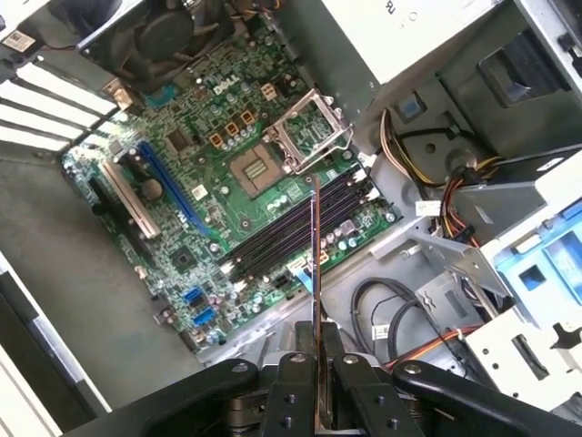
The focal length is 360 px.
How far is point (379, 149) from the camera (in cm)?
34.1
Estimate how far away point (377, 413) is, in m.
0.083
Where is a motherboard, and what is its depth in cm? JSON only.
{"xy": [196, 181], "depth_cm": 35.2}
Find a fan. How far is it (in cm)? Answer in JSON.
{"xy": [158, 36], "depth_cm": 24.4}
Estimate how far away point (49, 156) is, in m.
0.349
